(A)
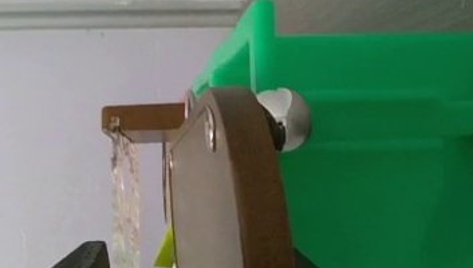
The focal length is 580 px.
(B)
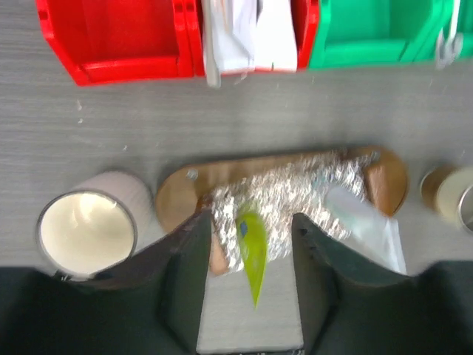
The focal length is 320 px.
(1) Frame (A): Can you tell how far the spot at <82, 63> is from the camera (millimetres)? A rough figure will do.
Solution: Approximately 769 mm.
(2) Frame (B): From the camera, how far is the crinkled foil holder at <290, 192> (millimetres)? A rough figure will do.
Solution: Approximately 313 mm.
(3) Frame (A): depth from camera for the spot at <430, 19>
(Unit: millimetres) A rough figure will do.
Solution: Approximately 234 mm.
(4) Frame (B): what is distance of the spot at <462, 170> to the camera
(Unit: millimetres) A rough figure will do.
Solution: Approximately 364 mm.
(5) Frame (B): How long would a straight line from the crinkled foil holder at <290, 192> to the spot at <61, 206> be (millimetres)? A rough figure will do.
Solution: Approximately 213 mm.
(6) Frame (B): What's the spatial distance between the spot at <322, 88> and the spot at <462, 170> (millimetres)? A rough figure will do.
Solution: Approximately 194 mm.
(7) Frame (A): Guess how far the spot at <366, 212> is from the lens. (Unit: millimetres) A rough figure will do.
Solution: Approximately 172 mm.
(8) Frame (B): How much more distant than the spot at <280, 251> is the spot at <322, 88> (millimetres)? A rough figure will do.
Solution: Approximately 60 mm.
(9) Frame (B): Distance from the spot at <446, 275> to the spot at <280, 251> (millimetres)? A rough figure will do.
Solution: Approximately 294 mm.
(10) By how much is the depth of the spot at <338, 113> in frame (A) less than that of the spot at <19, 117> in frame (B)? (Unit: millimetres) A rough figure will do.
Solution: 203 mm.
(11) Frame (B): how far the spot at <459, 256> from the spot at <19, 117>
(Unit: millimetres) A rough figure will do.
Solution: Approximately 602 mm.
